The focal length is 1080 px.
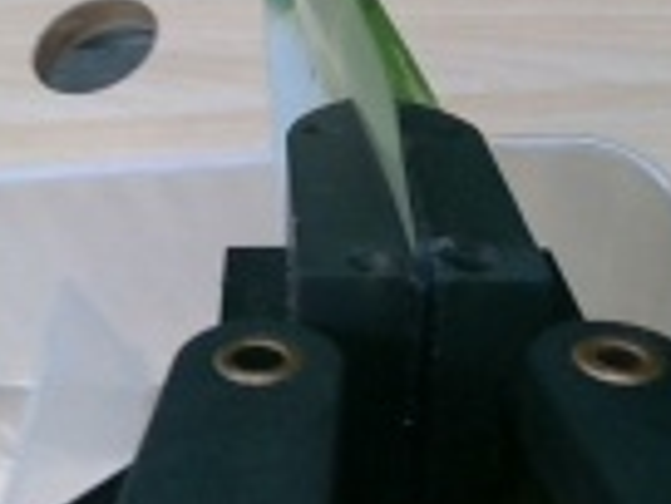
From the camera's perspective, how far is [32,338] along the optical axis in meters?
0.30

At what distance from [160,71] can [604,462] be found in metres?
0.34

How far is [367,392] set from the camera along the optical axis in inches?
3.28

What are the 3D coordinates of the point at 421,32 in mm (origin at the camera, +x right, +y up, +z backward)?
(30, 76, -368)

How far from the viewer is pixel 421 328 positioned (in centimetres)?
8.2

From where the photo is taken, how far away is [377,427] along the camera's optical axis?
84 mm

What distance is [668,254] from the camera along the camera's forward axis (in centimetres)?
21.7

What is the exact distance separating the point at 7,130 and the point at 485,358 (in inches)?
13.04

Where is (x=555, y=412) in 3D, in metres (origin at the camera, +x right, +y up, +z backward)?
(0.014, -0.010, -0.070)

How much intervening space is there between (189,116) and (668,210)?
0.20 meters

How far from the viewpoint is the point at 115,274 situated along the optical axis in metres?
0.27

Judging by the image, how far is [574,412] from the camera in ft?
0.23

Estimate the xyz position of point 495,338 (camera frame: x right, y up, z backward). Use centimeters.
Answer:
(1.2, -0.6, -8.1)

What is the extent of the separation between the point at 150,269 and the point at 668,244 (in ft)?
0.40

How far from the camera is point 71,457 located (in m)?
0.27

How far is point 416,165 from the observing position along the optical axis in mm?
95
